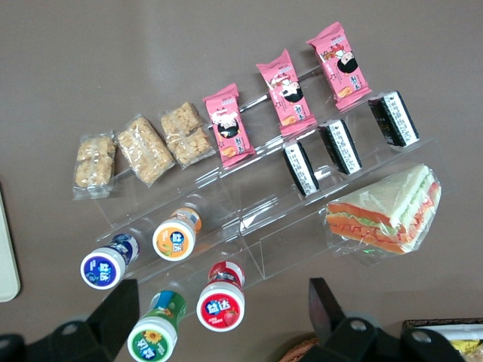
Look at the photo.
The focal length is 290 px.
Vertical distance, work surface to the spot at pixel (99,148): 0.03 metres
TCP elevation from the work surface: 0.39 metres
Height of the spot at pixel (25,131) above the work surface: 0.00 metres
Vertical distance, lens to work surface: 0.54 metres
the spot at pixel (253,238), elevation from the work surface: 0.00 metres
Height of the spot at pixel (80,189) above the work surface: 0.05 metres
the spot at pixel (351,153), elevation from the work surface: 0.15 metres
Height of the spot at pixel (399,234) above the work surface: 0.25 metres
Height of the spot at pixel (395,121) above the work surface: 0.15 metres
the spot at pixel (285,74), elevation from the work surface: 0.07 metres
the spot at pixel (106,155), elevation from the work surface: 0.03 metres
